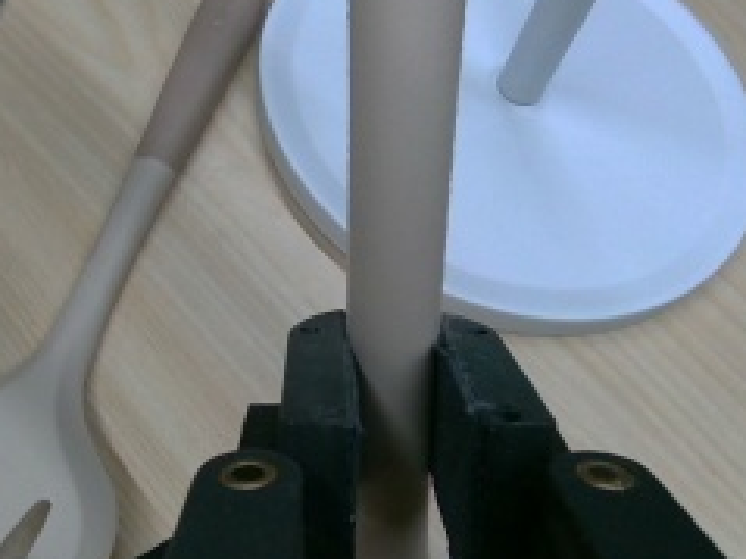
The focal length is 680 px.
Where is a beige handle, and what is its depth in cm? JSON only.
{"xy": [232, 7], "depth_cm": 26.3}
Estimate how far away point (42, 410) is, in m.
0.193
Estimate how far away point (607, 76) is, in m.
0.284
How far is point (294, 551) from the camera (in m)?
0.060
